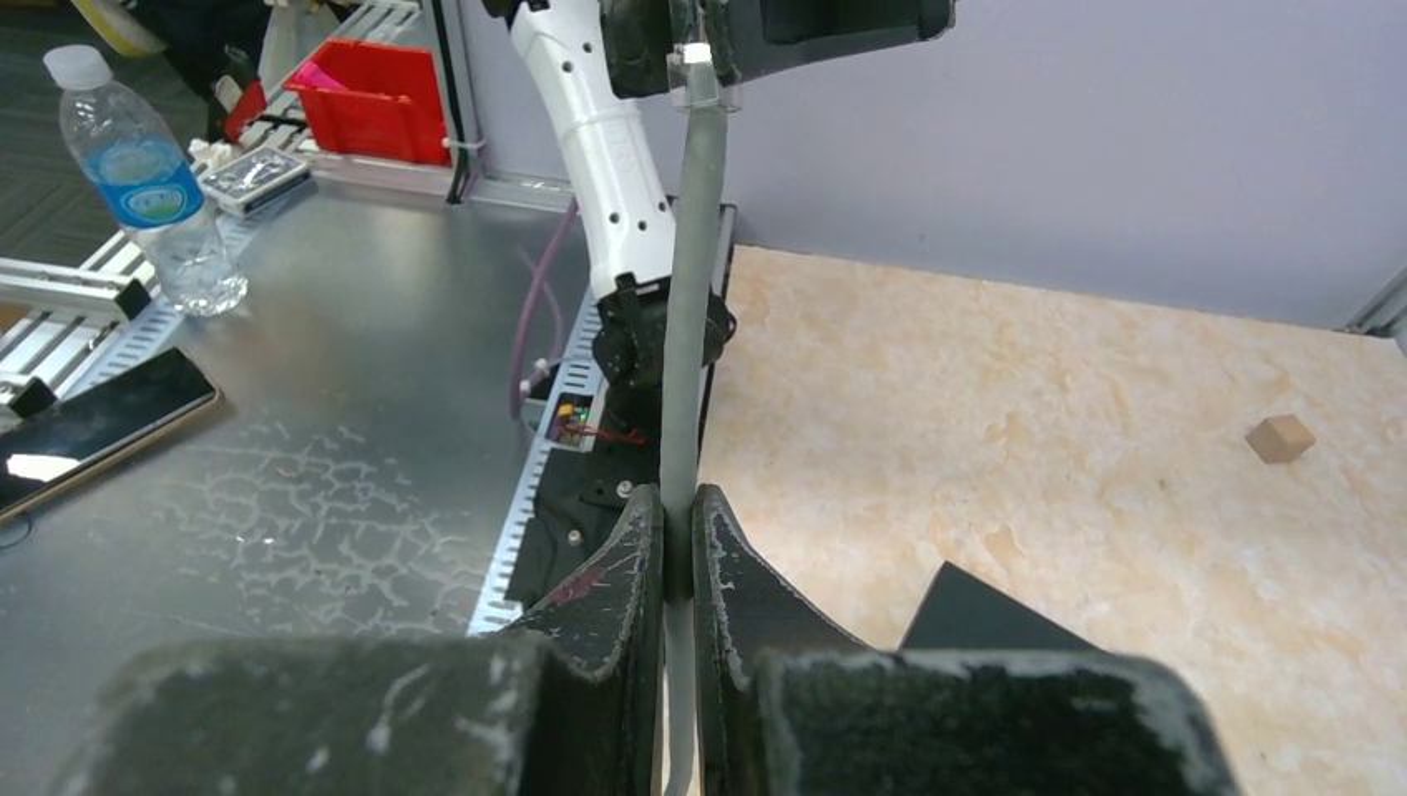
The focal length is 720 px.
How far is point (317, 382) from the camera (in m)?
0.600
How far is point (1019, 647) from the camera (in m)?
0.477
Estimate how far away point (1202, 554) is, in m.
0.562
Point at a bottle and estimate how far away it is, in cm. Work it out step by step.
Pixel: (130, 156)
Opposite edges: (106, 201), (183, 152)
Size in the image = √((183 - 106)² + (201 - 152)²) = 91 px
True size ≈ 6.5 cm
Depth = focal length × true size / size in the image = 720 × 6.5 / 91 = 51.4 cm
